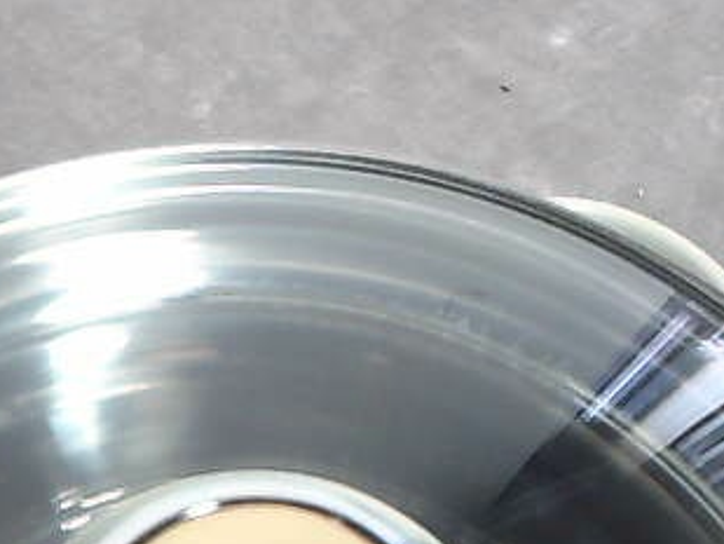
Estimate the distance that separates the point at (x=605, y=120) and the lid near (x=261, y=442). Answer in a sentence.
My estimate is 30.4 centimetres.
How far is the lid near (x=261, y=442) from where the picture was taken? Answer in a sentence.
I'd estimate 17.1 centimetres.
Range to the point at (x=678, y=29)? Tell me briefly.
47.6 centimetres, roughly.
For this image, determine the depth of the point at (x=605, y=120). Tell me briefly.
44.0 centimetres, roughly.
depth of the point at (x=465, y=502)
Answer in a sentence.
It's 16.8 centimetres away.
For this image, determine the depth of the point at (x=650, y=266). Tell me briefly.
Approximately 16.9 centimetres.
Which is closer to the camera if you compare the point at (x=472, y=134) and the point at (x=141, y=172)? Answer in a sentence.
The point at (x=141, y=172) is nearer.
